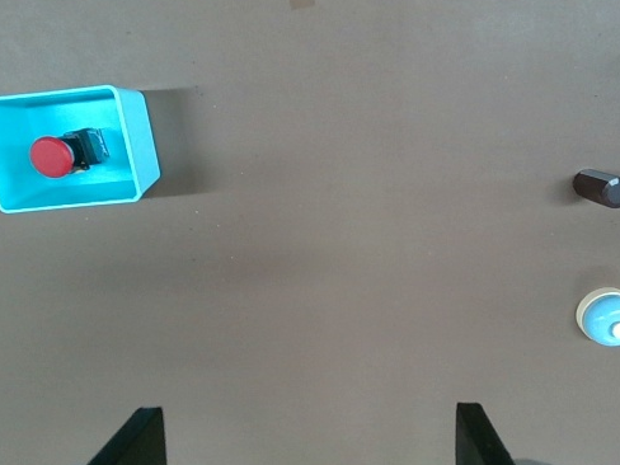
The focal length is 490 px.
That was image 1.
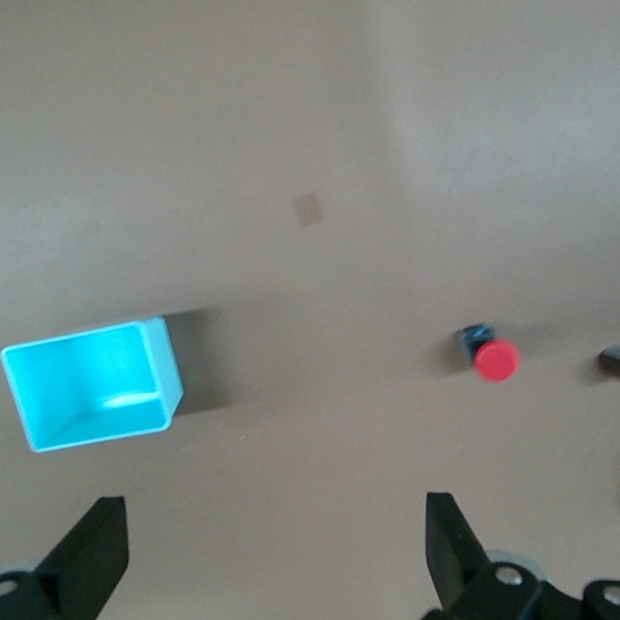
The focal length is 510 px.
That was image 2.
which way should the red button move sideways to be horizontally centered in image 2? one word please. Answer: left
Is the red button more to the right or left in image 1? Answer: left
